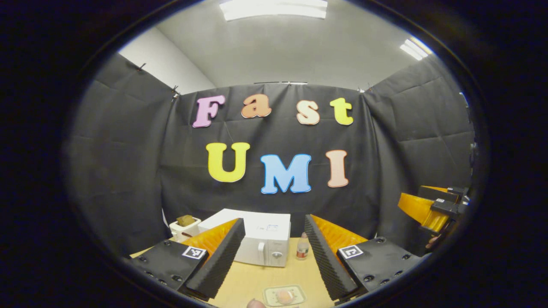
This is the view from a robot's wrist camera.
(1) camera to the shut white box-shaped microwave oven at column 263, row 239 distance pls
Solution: ~475 millimeters
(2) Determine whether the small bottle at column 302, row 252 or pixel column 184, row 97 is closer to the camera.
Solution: the small bottle at column 302, row 252
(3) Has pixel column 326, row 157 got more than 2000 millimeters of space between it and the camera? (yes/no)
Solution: no
